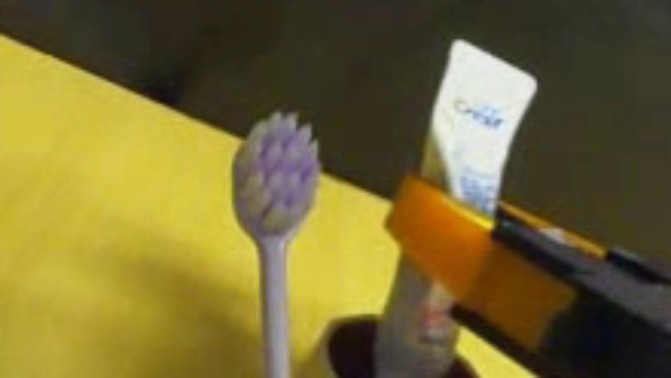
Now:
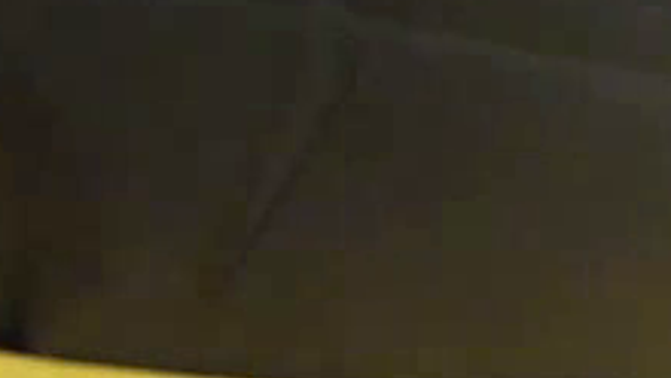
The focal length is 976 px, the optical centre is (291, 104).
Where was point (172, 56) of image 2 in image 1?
out of view
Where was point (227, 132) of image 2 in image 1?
out of view
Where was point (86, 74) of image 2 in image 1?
out of view
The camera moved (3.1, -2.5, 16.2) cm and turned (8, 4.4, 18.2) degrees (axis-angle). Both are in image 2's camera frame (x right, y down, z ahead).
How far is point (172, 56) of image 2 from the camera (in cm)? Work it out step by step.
Match in image 1: out of view, so can't triangulate
Depth by eye ~ 43.1 cm
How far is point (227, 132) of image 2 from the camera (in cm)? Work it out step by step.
Match in image 1: out of view, so can't triangulate
Depth by eye ~ 45.1 cm
